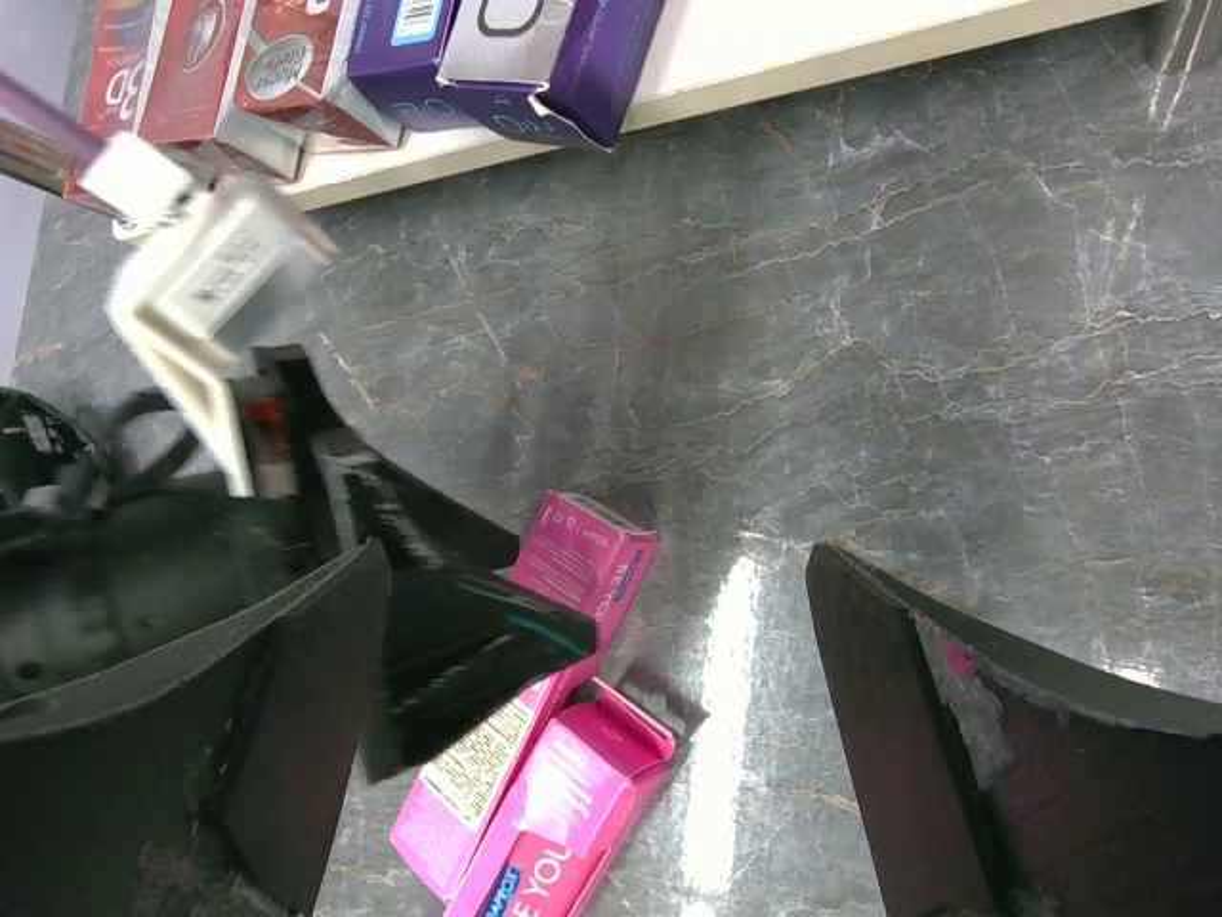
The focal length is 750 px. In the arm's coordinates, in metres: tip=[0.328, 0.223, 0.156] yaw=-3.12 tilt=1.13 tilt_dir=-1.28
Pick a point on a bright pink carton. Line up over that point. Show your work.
Bright pink carton: pixel (596, 768)
Going straight down, the gripper lands at: (789, 582)
Gap right in the picture ≈ -0.063 m
Gap up in the picture ≈ -0.065 m
Picture right, in the arm's axes = (cos(yaw), sin(yaw)) = (cos(-3.12), sin(-3.12)) = (-1.000, -0.022)
Picture up, in the arm's axes = (-sin(yaw), cos(yaw)) = (0.022, -1.000)
Move = gap right * picture right + gap up * picture up = -0.063 * (-1.000, -0.022) + (-0.065) * (0.022, -1.000) = (0.062, 0.066) m
Target = tip + move = (0.328, 0.223) + (0.062, 0.066) = (0.390, 0.289) m
Length of the move = sqrt(0.062^2 + 0.066^2) = 0.091 m
Lined up before moving (within 0.02 m)? 0.091 >= 0.02, so no
